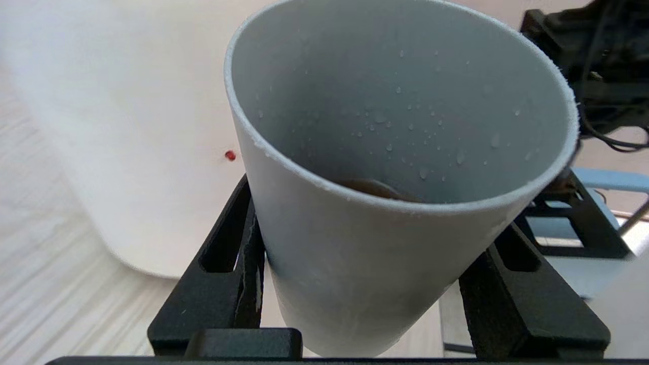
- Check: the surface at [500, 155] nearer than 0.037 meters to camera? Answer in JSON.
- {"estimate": false}
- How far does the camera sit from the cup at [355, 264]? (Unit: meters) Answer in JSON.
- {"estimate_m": 0.062}
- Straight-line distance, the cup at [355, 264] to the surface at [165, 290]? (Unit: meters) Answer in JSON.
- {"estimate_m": 0.277}
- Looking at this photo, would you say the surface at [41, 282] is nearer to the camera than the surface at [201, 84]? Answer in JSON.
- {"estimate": false}
